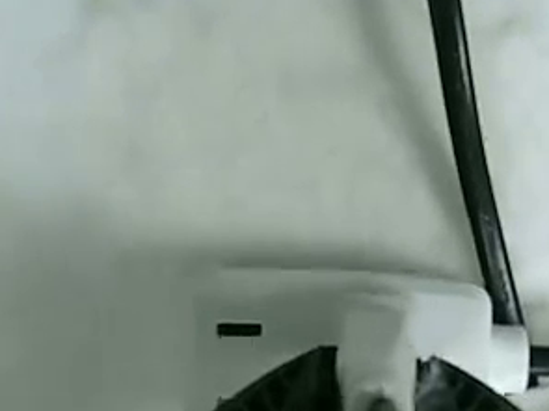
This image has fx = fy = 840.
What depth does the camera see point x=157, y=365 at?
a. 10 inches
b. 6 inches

b

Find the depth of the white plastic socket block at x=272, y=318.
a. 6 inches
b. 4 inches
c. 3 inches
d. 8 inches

a

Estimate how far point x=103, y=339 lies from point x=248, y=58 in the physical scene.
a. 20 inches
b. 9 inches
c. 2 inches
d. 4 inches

c

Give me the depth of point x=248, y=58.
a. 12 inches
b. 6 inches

b

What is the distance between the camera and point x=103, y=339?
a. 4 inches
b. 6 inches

b

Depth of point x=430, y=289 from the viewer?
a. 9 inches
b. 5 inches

b

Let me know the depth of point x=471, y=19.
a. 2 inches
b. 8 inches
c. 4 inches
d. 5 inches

d

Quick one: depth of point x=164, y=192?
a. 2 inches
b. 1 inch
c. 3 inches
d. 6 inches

d

